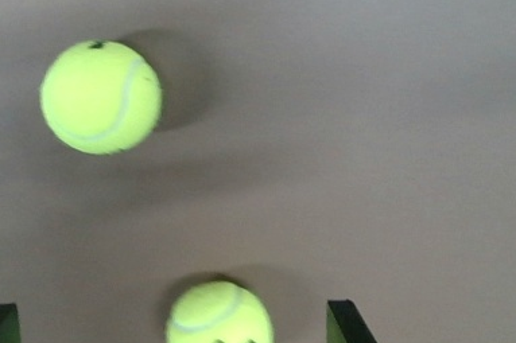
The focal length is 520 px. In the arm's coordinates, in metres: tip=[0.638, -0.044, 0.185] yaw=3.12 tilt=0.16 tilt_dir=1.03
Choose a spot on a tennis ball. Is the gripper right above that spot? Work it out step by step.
Tennis ball: at (101, 97)
Going straight down, the gripper lands at: (212, 139)
Gap right in the image ~ -0.057 m
Gap up in the image ~ 0.041 m
Image right, in the arm's axes = (cos(yaw), sin(yaw)) = (cos(3.12), sin(3.12)) = (-1.000, 0.022)
Image up, in the arm's axes = (-sin(yaw), cos(yaw)) = (-0.022, -1.000)
Move = gap right * image right + gap up * image up = -0.057 * (-1.000, 0.022) + 0.041 * (-0.022, -1.000) = (0.056, -0.042) m
New position = tip + move = (0.638, -0.044) + (0.056, -0.042) = (0.694, -0.086) m
Length of the move = sqrt(0.056**2 + (-0.042)**2) = 0.070 m
Lined up (within 0.02 m)? 0.070 >= 0.02, so no
